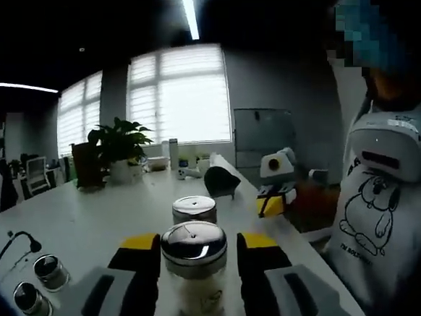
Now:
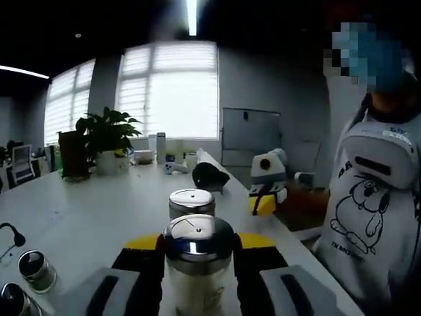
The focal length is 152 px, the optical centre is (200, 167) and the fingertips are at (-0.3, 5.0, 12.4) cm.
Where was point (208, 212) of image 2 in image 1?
[209, 218]
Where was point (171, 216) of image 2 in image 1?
[174, 222]
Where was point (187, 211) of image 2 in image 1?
[189, 217]
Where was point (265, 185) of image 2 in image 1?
[273, 186]
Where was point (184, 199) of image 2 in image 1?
[186, 207]
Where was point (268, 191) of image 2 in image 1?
[276, 192]
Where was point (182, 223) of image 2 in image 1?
[179, 230]
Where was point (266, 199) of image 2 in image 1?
[273, 200]
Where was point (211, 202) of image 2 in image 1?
[212, 209]
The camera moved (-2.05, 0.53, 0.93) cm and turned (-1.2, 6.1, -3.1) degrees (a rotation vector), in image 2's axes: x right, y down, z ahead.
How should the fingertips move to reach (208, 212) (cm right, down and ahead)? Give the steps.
Match in image 1: (209, 218)
Lens distortion: small
Corrected for the turn = (209, 218) rotated by (1.2, -6.1, 3.1) degrees = (190, 214)
Shift in x = 190 − 208 = -18 px
Pixels from centre = 190 − 200 = -10 px
Depth = (focal length × move right − pixels from centre × move ahead) ÷ shift = (152 × (-2.05) − (-10) × 0.93) ÷ (-18) = (-311.6 − (-9.3)) ÷ (-18) = -302.3 ÷ (-18) = 16.8 cm
Right of the camera ≈ 1.0 cm
Down from the camera ≈ 5.1 cm
From the fingertips = (right, down, depth) − fingertips = (1.0, 5.1, 16.8) − (-0.3, 5.0, 12.4) = (1.3, 0.1, 4.4) cm
If I closed now, would that point be between the fingertips? no
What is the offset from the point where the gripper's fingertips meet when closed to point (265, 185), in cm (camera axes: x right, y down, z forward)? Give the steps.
Match in image 1: (273, 186)
Lens distortion: too large to triangulate
Depth ≈ 30.8 cm
Right of the camera ≈ 14.2 cm
Down from the camera ≈ 3.9 cm
From the fingertips = (right, down, depth) − fingertips = (14.2, 3.9, 30.8) − (-0.3, 5.0, 12.4) = (14.5, -1.1, 18.4) cm
If I closed now, would that point be between the fingertips? no
